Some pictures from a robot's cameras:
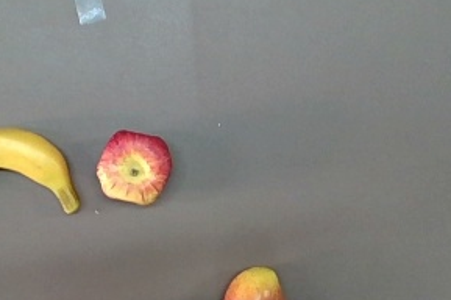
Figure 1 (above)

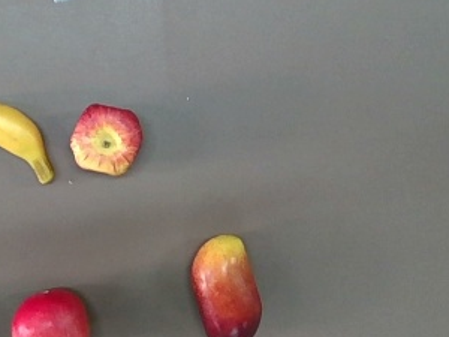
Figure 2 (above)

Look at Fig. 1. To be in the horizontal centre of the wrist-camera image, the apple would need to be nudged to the right.
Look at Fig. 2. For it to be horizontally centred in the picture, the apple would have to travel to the right.
